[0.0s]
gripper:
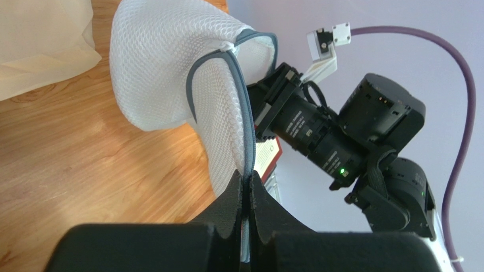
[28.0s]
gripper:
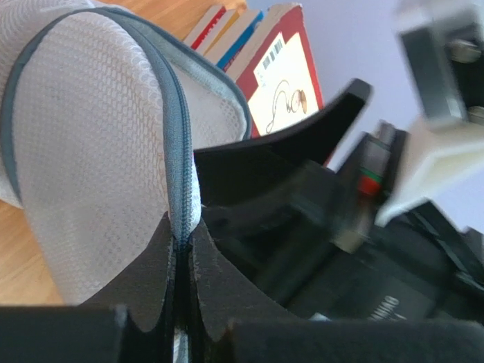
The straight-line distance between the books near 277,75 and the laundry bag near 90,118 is 272 millimeters.
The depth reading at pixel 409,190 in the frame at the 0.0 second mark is 248 millimeters.
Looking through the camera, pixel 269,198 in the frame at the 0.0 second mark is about 97 millimeters away.
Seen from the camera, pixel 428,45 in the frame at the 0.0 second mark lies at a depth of 447 millimeters.
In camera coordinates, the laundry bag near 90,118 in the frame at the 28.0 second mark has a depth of 182 millimeters.
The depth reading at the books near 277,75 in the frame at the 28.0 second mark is 426 millimeters.
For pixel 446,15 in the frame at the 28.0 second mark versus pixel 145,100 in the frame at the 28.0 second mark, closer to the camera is pixel 446,15 in the frame at the 28.0 second mark.
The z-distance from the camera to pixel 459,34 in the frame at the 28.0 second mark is 130 millimeters.
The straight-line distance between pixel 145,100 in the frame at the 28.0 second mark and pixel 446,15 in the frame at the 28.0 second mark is 99 millimeters.
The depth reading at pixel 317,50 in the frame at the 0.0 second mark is 293 millimeters.
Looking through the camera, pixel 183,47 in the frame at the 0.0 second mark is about 191 millimeters away.
